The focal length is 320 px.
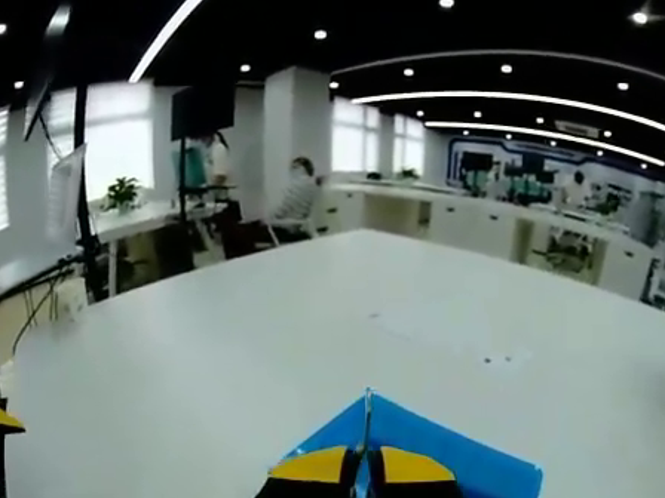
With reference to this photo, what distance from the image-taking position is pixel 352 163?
532.6 centimetres

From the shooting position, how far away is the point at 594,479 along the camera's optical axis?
0.156 m

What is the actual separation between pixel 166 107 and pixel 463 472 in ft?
15.943

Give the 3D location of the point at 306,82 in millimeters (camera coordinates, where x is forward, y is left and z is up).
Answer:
(3788, 383, 2251)

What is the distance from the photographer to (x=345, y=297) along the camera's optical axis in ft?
1.918

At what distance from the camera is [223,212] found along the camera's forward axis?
240.1 centimetres

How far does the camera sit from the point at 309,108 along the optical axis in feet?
12.907

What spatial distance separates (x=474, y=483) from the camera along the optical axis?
18.0 centimetres

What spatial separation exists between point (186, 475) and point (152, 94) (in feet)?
15.651

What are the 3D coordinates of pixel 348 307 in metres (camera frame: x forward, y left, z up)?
(0.540, -0.027, -0.102)

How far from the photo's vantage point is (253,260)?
81.9 centimetres

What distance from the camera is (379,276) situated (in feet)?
2.267

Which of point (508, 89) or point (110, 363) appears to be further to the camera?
point (508, 89)

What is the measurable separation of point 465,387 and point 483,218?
2.300 meters

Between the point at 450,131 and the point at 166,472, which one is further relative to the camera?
the point at 450,131

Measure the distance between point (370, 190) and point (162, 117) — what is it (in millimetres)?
3114

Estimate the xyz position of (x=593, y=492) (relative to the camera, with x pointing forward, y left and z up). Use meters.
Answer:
(0.142, -0.237, -0.213)

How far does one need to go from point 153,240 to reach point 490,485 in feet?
9.039

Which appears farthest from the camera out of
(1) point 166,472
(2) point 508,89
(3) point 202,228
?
(2) point 508,89

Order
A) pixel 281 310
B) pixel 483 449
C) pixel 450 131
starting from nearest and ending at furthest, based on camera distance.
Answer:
1. pixel 483 449
2. pixel 281 310
3. pixel 450 131

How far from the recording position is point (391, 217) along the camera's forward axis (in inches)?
139.99

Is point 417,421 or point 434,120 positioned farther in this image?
point 434,120

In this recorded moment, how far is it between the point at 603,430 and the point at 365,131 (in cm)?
567.3
